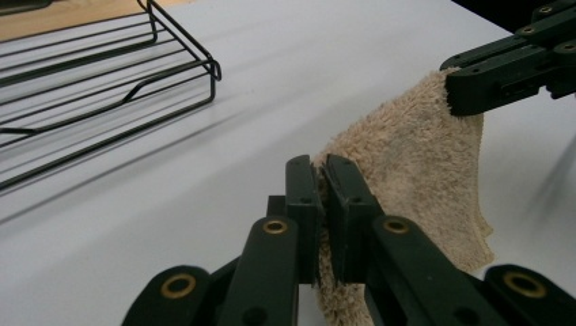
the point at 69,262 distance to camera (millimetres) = 166
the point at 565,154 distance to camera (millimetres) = 286
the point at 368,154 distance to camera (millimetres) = 105
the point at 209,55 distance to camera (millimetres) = 241
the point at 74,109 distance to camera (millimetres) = 233
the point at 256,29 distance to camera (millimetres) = 345
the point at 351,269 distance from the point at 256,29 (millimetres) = 331
